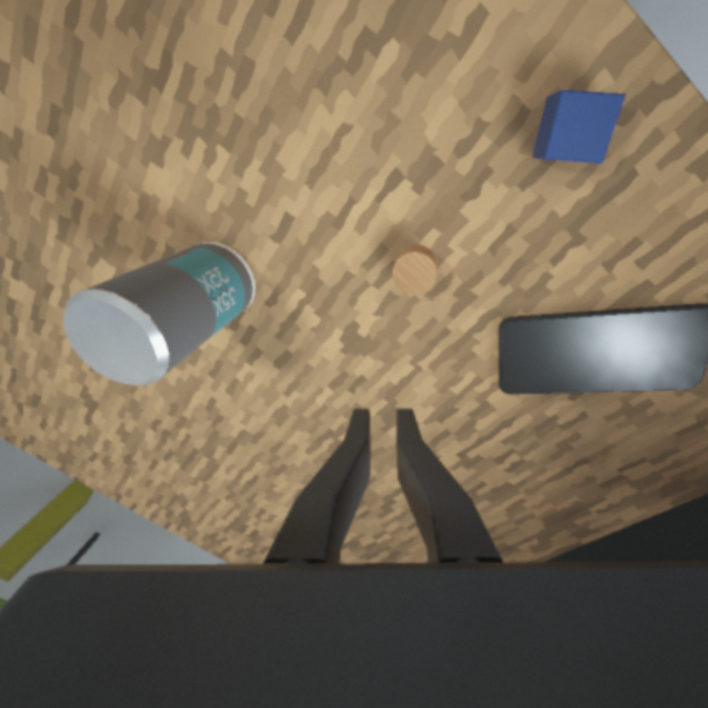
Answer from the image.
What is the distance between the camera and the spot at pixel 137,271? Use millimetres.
about 237 mm

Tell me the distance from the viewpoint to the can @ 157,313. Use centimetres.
about 22 cm

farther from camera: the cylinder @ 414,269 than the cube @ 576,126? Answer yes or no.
yes

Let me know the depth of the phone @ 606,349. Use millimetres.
about 268 mm

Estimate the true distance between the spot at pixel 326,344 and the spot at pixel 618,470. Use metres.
about 0.32 m

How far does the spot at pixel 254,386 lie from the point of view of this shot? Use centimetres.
about 38 cm

